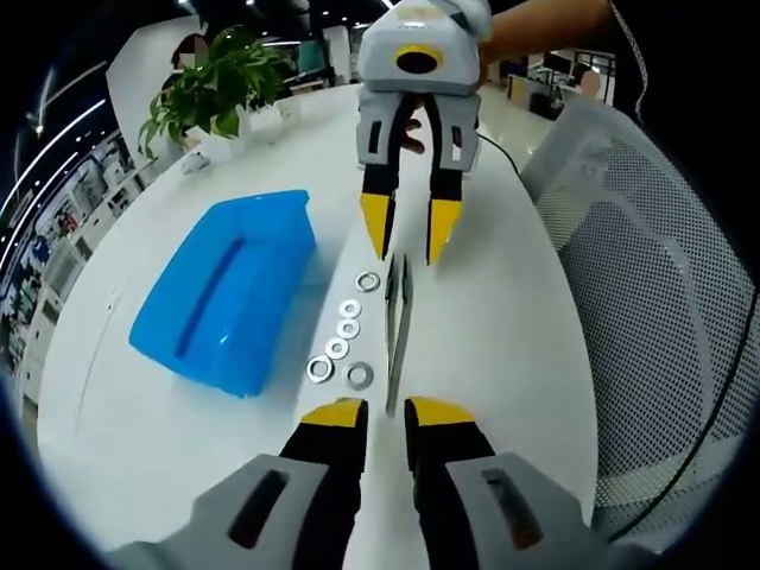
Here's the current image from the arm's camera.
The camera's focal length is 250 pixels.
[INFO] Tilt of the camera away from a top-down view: 39°
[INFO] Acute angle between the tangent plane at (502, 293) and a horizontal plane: 0°
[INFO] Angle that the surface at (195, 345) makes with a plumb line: 88°
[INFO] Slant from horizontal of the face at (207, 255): 83°
